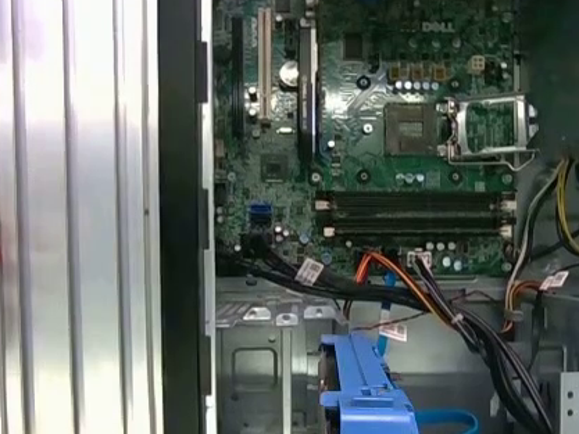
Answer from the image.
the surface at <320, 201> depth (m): 0.427
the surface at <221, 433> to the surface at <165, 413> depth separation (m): 0.165
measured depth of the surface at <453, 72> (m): 0.450
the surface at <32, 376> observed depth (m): 0.454
